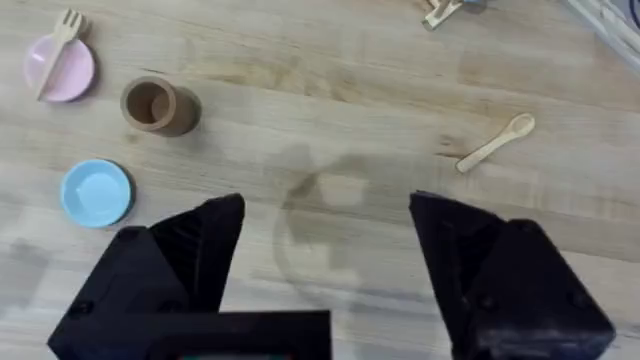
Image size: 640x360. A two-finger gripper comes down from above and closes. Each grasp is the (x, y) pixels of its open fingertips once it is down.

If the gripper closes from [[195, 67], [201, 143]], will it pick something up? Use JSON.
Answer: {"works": false, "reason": "slips"}

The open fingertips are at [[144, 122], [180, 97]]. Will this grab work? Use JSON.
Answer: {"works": false, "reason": "too_narrow"}

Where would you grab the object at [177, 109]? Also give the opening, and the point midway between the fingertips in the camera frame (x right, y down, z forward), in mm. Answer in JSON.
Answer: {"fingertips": [[147, 141], [177, 78]], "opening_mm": 79, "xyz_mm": [-181, -73, 409]}

